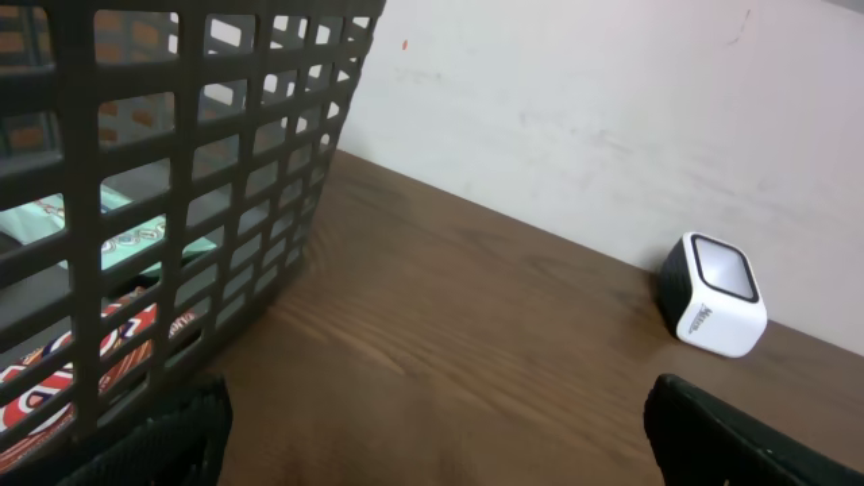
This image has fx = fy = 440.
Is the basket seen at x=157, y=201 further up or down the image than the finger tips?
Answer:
Up.
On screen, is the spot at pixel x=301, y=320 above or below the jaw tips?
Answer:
Above.
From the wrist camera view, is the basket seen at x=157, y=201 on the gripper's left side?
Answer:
yes
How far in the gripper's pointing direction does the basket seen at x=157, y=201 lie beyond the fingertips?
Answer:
About 0.068 m.
